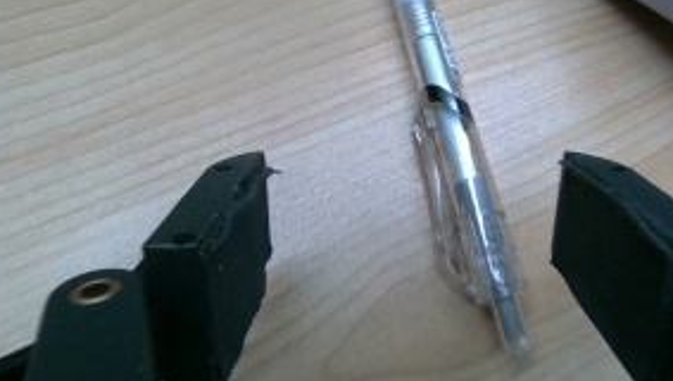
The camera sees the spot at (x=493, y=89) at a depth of 0.143 m.
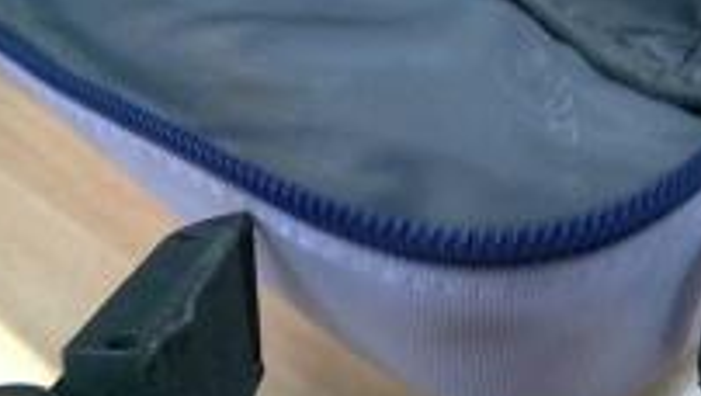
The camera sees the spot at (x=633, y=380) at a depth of 0.115 m.
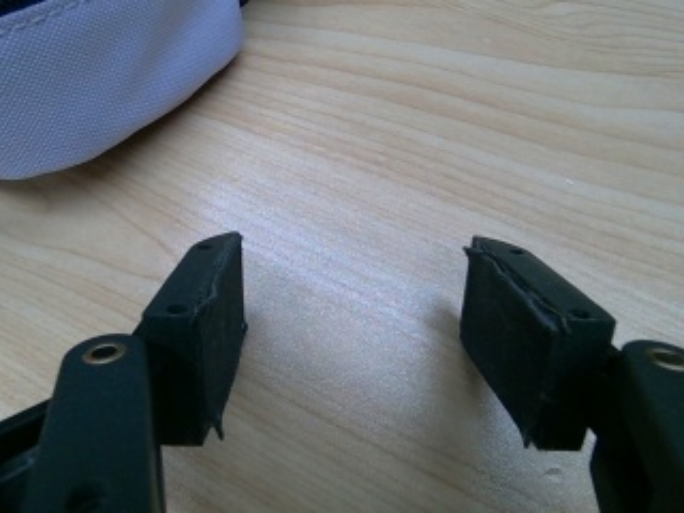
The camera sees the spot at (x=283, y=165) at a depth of 0.131 m.
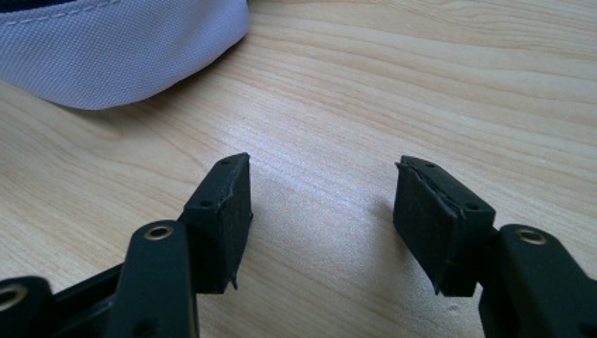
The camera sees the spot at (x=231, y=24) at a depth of 0.136 m.
